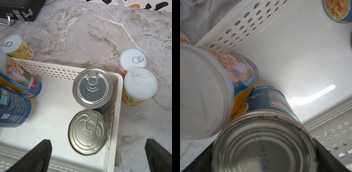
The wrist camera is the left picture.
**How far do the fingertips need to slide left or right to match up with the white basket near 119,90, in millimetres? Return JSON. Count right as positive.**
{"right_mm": 45}

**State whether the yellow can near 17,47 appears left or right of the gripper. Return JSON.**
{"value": "left"}

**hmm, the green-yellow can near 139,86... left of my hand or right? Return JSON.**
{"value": "right"}

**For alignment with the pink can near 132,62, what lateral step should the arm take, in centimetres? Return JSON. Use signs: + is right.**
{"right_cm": 9.4}

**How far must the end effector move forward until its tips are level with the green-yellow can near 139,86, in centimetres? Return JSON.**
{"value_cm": 14.6}

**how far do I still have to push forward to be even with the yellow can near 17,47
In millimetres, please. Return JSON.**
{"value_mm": 283}

